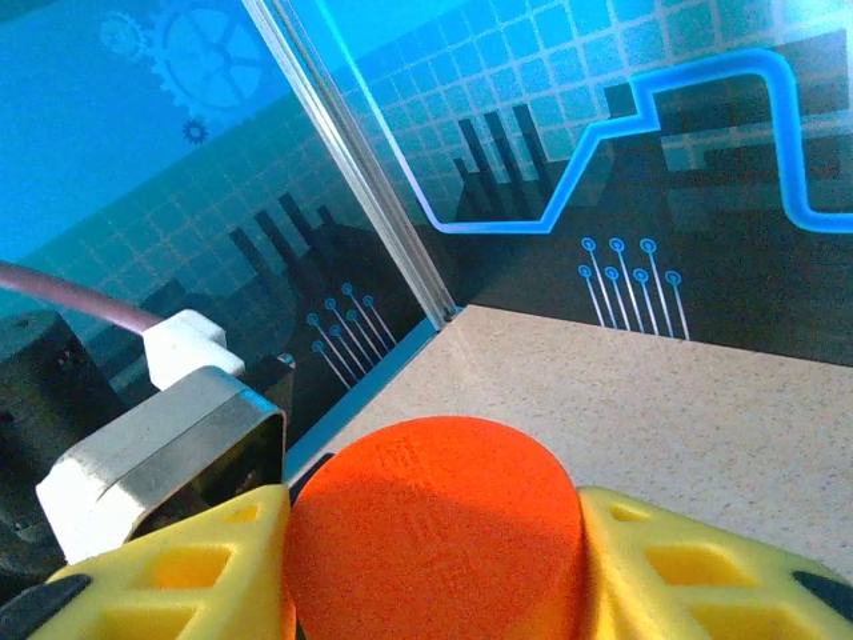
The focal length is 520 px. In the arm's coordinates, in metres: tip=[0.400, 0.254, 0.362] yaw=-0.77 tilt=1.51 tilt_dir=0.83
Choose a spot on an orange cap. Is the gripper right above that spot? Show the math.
Orange cap: at (433, 507)
Going straight down, the gripper lands at: (436, 519)
Gap right in the picture ≈ 0.004 m
Gap up in the picture ≈ -0.006 m, after correcting for the viewing angle (in raw pixels, the point is above the landing spot)
Picture right, in the arm's axes = (cos(yaw), sin(yaw)) = (cos(-0.77), sin(-0.77)) = (0.718, -0.696)
Picture up, in the arm's axes = (-sin(yaw), cos(yaw)) = (0.696, 0.718)
Move = gap right × picture right + gap up × picture up = 0.004 × (0.718, -0.696) + (-0.006) × (0.696, 0.718) = (-0.001, -0.007) m
Goal = tip + move = (0.400, 0.254) + (-0.001, -0.007) = (0.399, 0.247) m
Length of the move = √((-0.001)² + (-0.007)²) = 0.007 m
Lined up (within 0.02 m)? 0.007 < 0.02, so yes
